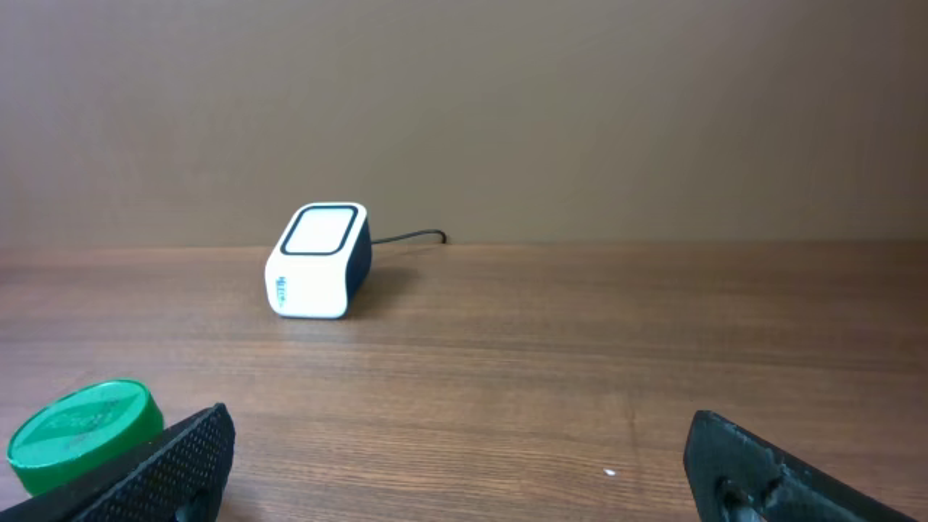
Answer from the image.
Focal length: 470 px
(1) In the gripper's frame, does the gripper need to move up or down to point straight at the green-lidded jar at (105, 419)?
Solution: down
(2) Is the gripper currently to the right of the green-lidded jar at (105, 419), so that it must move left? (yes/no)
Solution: yes
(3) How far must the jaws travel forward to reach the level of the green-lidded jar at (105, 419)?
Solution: approximately 120 mm
